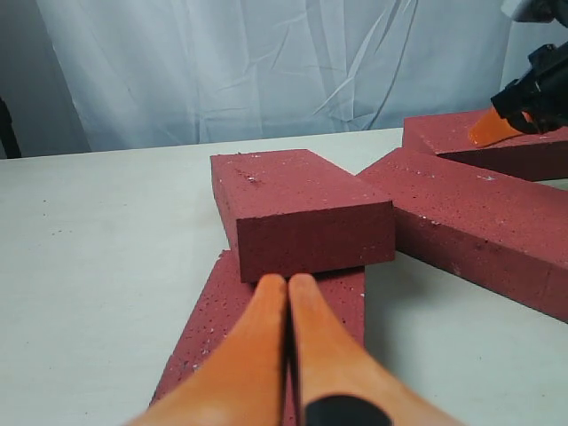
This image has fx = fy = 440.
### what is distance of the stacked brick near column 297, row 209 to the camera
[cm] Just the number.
28.3

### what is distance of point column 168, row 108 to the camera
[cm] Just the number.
72.1

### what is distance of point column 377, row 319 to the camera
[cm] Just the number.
36.0

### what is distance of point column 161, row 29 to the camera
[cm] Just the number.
66.0

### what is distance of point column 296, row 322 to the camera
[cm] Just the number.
9.0

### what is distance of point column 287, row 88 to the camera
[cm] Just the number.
70.6

